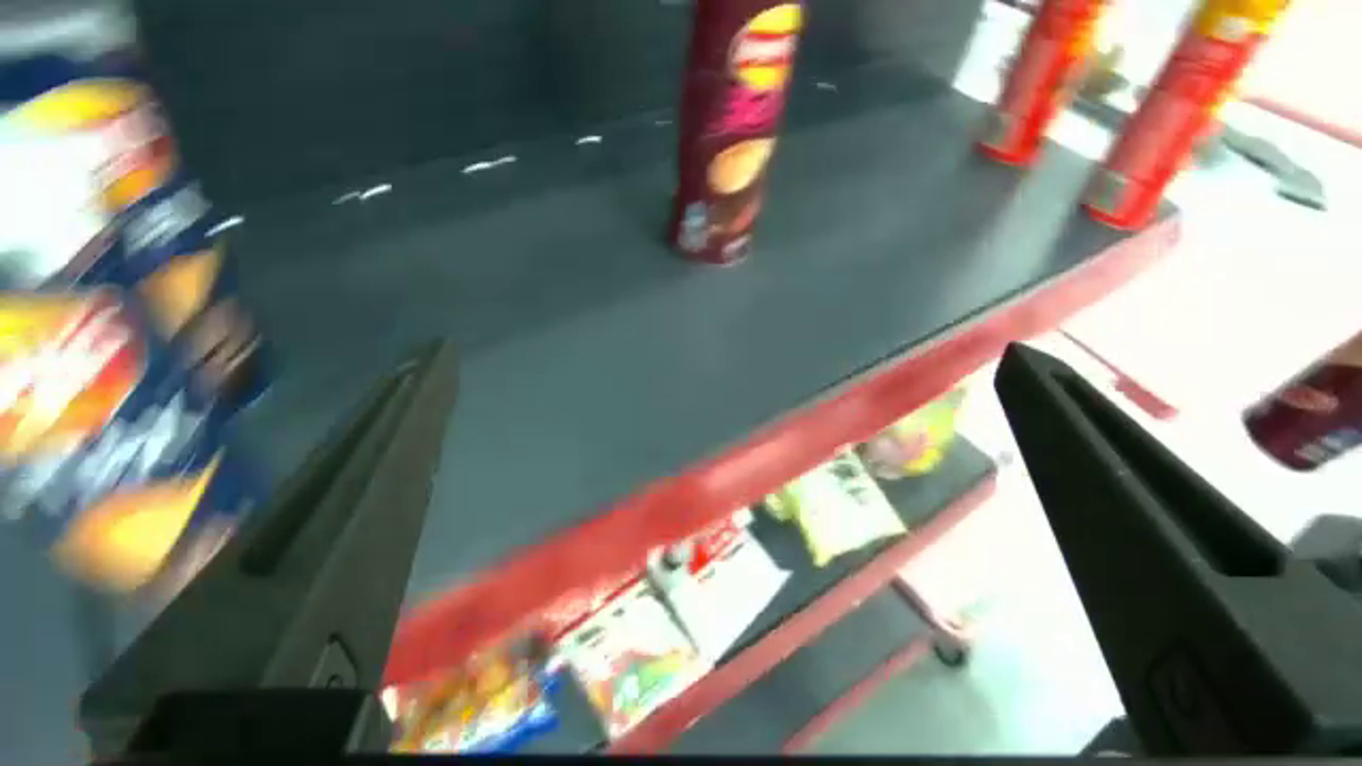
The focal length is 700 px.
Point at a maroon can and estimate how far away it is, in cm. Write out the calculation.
Pixel: (731, 128)
Endpoints: (677, 119), (778, 135)
Span in the image = √((778 − 677)² + (135 − 119)²) = 102 px
True span ≈ 6.8 cm
Distance = focal length × true span ÷ span in the image = 700 × 6.8 ÷ 102 = 46.7 cm
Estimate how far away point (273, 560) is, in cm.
8.1
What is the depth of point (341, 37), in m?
0.428
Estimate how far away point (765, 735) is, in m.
1.088
